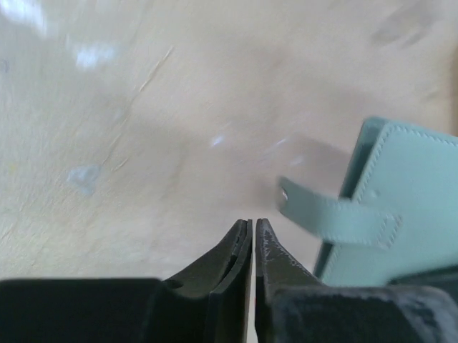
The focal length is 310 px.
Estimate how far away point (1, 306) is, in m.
0.031
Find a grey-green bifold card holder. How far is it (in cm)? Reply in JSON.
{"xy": [416, 216], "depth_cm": 15.3}
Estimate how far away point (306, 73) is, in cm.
25.6
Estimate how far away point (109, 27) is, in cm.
17.8
